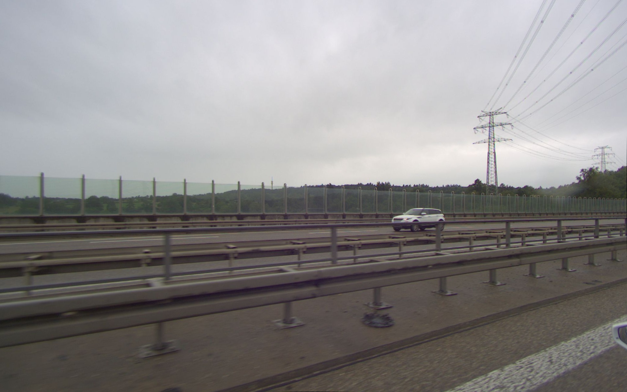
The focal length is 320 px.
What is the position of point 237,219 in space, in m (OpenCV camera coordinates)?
(-5.79, 1.53, 23.89)

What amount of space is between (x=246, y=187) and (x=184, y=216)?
5.13 m

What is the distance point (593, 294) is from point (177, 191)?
23061 mm

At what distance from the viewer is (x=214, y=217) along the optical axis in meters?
24.2

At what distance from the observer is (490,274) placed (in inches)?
226

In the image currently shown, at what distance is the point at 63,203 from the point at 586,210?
74.1 meters

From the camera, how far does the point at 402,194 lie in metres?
34.3

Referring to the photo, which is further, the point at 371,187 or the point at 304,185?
the point at 371,187

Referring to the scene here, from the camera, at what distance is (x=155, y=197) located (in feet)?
73.2

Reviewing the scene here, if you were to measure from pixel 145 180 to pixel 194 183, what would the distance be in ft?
10.6

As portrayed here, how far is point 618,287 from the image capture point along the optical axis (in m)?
5.86

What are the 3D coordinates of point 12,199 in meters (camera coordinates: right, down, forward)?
(-17.52, 0.07, 18.57)

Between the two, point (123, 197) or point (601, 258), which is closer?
point (601, 258)

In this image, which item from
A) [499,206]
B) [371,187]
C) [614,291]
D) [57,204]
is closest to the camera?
[614,291]

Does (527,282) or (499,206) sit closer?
(527,282)

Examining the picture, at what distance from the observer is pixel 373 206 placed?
3224 centimetres

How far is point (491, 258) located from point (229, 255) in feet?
14.2

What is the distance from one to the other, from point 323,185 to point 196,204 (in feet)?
36.4

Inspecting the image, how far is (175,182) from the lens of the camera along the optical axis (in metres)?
23.1

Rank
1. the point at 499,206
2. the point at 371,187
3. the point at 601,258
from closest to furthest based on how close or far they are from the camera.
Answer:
the point at 601,258
the point at 371,187
the point at 499,206

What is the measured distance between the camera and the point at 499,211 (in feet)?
143

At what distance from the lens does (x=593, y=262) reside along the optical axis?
7997mm

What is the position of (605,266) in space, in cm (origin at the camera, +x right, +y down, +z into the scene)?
(673, 152, 747)
